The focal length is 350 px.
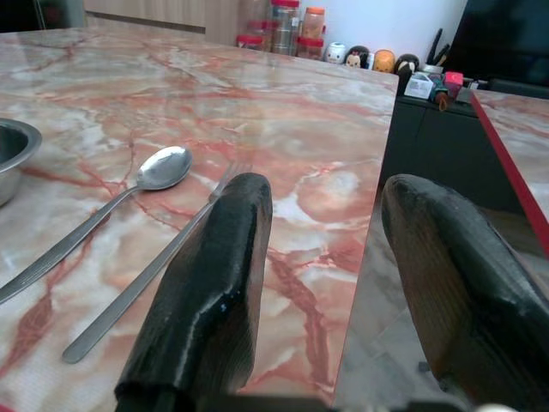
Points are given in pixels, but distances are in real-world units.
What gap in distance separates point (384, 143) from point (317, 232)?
0.706 feet

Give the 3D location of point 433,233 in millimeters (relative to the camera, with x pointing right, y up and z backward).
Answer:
(32, -7, -69)

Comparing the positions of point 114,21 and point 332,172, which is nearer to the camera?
point 332,172

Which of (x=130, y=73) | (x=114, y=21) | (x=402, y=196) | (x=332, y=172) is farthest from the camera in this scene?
(x=114, y=21)

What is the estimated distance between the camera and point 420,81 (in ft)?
3.968

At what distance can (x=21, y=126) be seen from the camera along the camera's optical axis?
26.7cm

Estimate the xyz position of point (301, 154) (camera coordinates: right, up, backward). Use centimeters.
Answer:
(2.9, 4.9, -36.9)

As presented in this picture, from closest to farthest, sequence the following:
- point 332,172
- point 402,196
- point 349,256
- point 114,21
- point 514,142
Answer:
point 402,196 < point 349,256 < point 332,172 < point 514,142 < point 114,21

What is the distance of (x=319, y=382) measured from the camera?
16.0 centimetres

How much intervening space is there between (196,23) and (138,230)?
3.831ft

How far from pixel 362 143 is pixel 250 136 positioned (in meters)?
0.134

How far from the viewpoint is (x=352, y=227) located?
0.874 feet

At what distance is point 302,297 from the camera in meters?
0.201

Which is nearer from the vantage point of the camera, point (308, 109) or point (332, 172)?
point (332, 172)

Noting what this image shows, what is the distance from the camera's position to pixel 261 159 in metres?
0.349

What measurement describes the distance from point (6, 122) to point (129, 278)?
182mm

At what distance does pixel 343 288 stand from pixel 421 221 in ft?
0.476

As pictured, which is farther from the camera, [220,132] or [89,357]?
[220,132]

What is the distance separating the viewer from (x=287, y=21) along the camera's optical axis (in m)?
1.369

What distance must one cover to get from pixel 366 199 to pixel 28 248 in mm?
254

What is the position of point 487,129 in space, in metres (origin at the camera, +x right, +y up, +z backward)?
(0.356, 0.120, -0.570)

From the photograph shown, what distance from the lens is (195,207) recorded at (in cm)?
26.8

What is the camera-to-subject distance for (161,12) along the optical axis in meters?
1.224
